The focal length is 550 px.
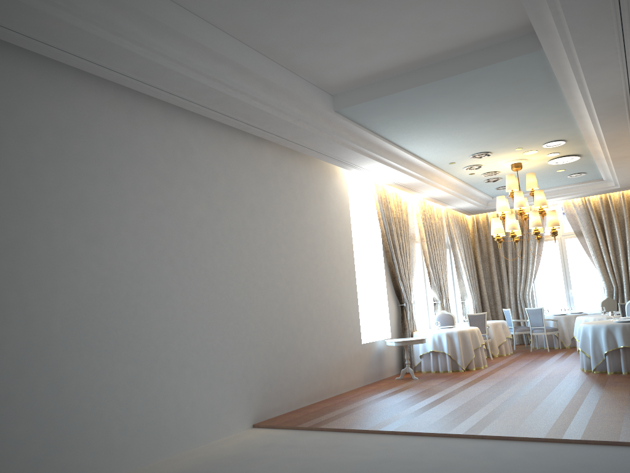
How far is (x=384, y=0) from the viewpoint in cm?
566

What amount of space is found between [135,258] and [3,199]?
5.04 feet

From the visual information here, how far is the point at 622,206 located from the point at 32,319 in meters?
15.1

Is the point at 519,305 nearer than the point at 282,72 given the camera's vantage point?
No

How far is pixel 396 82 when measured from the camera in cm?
752

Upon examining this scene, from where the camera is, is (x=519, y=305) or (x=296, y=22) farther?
(x=519, y=305)

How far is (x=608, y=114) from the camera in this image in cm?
837

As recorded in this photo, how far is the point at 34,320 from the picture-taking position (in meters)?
5.00

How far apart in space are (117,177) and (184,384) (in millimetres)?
2518

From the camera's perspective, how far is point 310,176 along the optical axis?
9614 mm

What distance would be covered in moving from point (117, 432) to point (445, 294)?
10.2 meters

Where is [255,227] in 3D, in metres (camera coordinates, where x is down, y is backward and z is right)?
(-0.13, -8.04, -0.88)

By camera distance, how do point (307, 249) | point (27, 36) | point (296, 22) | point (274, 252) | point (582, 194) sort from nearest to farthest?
point (27, 36) → point (296, 22) → point (274, 252) → point (307, 249) → point (582, 194)

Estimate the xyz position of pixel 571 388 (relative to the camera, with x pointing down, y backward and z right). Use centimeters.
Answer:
(227, -818, 384)

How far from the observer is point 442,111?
27.5 feet

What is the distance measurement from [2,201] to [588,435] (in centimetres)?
601

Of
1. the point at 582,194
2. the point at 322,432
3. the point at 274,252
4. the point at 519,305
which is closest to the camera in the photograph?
the point at 322,432

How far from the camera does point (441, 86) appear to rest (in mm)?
7411

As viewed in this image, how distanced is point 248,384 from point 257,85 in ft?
12.9

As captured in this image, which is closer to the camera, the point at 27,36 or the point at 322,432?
the point at 27,36

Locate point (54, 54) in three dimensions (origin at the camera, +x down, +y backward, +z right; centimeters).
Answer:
(-174, -521, -249)

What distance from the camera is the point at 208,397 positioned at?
6736mm

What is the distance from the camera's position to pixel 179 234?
6702 millimetres
